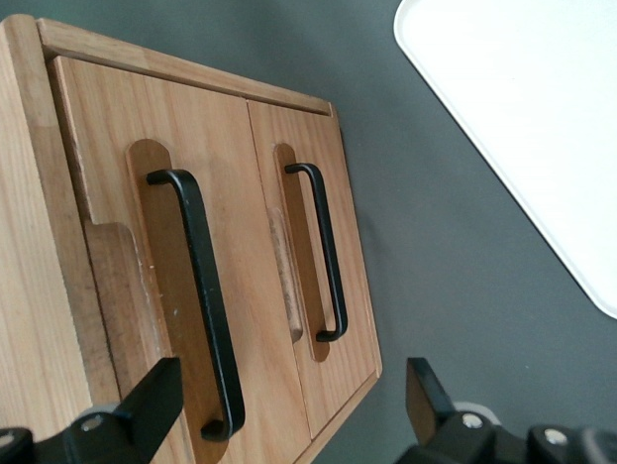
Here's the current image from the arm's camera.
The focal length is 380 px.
Query: How far off is point <293, 36> from whoever took this picture in meters? Tell me briefly.
Result: Maybe 0.480 metres.
Query: Does point <546, 47> or point <172, 149> sit farther from the camera? Answer in a sentence.
Result: That's point <546, 47>.
Query: Relative to the camera, is point <594, 37> farther off than point <418, 118>?
Result: No.
Query: is point <34, 151> behind point <566, 353> depth-wise
Result: No.
Query: How far from point <172, 149> is point <594, 37> in meters? Tell me briefly.
Result: Just about 0.360 metres.
Query: Point <418, 118> from point <34, 151>, distance in meters? Answer in a sentence.
Result: It comes to 0.351 metres.
